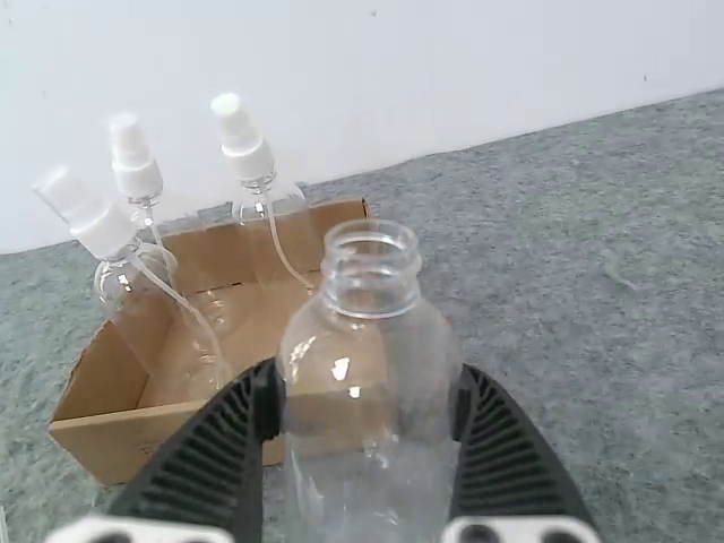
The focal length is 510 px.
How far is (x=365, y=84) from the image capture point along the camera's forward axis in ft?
1.44

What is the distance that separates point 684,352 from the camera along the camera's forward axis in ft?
0.87

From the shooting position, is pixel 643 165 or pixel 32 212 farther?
pixel 32 212

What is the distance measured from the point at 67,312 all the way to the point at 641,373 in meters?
0.40

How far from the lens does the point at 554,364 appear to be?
273mm

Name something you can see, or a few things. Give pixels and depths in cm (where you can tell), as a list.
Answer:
- open-necked bottle [362,373]: 11.5 cm
- uncapped bottle [362,329]

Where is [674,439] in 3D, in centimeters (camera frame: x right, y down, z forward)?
(13.6, 7.5, 22.9)

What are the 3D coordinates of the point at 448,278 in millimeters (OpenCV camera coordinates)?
(51, 5, 343)

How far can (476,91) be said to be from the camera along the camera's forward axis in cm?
45.4

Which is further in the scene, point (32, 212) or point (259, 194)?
point (32, 212)

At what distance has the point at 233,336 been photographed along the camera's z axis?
33.6 centimetres

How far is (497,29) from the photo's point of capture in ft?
1.39

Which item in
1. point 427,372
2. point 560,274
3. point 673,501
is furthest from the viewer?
point 560,274

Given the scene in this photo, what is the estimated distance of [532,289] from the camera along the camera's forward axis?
322mm

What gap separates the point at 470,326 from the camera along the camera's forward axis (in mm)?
306

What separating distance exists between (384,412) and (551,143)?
1.334ft

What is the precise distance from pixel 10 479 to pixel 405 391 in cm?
27.9

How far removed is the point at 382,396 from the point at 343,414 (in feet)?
0.03
